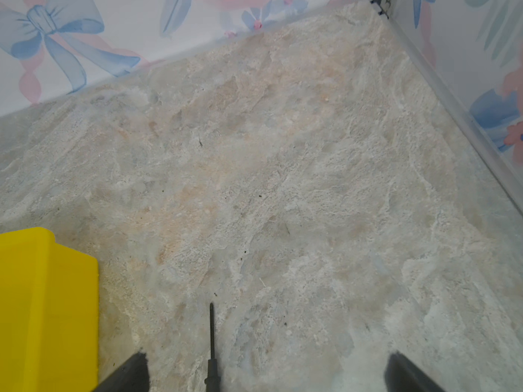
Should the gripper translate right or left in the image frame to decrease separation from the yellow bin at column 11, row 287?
Left
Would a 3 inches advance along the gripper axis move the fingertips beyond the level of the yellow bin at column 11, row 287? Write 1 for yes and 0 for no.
0
